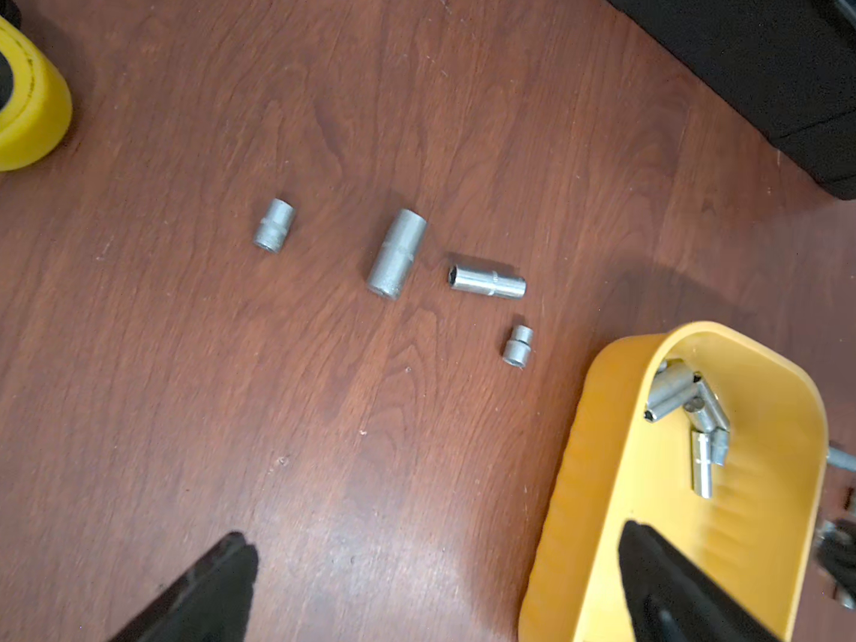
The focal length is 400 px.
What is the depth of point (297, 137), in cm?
22.5
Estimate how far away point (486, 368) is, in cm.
26.0
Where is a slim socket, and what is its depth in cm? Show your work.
Pixel: (405, 234)
Endpoints: (380, 295), (414, 213)
Span in the image = sqrt((414 - 380)^2 + (295 - 213)^2) = 89 px
Actual span: about 4.8 cm
Depth = focal length * actual span / span in the image = 400 * 4.8 / 89 = 21.6 cm
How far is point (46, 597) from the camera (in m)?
0.185
